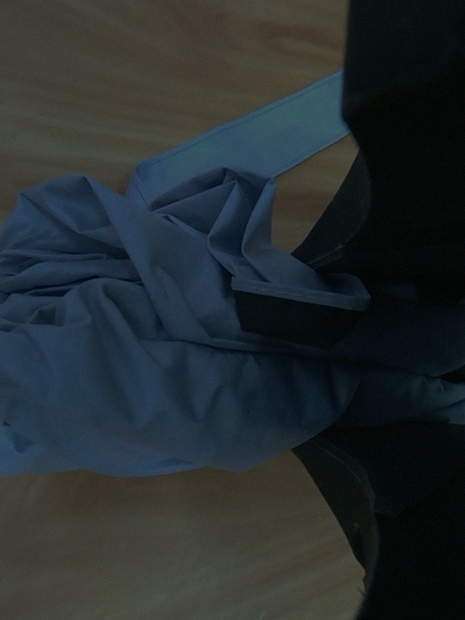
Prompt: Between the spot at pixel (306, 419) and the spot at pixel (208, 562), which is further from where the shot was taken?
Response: The spot at pixel (208, 562).

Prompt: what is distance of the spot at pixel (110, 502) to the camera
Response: 114 millimeters.

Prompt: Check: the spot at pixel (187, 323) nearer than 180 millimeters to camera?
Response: Yes.

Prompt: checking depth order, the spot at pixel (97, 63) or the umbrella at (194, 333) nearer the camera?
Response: The umbrella at (194, 333).

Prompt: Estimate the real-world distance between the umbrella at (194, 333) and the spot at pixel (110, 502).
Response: 59 millimeters.

